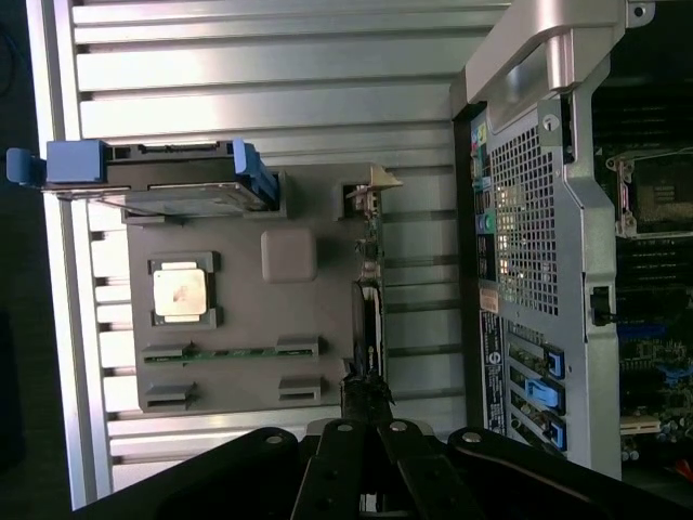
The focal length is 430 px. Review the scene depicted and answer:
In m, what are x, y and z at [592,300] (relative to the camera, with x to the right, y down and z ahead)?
(0.123, 0.018, 0.210)

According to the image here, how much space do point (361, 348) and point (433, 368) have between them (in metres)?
0.102

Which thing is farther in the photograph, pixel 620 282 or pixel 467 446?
pixel 620 282

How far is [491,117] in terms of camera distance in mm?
312

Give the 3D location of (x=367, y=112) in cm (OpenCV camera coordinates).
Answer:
(1.9, -13.2, 36.7)

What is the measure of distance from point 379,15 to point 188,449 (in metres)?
0.413

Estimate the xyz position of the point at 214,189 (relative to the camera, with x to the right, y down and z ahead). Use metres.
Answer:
(-0.068, -0.040, 0.223)

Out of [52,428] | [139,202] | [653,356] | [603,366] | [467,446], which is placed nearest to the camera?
[467,446]

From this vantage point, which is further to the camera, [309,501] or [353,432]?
[353,432]

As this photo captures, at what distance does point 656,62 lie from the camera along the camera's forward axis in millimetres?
317

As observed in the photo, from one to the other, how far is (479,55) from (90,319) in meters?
0.374

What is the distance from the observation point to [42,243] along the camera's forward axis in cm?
120.6

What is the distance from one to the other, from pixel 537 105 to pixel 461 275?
6.67 inches

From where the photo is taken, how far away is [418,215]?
0.373 meters

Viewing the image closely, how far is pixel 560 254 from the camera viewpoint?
0.749ft

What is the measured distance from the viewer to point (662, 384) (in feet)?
1.205

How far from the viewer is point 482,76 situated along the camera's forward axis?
0.285 m

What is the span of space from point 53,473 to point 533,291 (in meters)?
1.483

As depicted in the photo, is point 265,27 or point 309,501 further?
point 265,27

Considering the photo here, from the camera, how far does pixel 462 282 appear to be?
361mm

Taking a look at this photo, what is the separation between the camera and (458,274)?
36.3 cm

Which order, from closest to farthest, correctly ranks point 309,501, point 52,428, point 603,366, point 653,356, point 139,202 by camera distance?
point 309,501
point 603,366
point 139,202
point 653,356
point 52,428

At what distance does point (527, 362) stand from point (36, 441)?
1456 millimetres
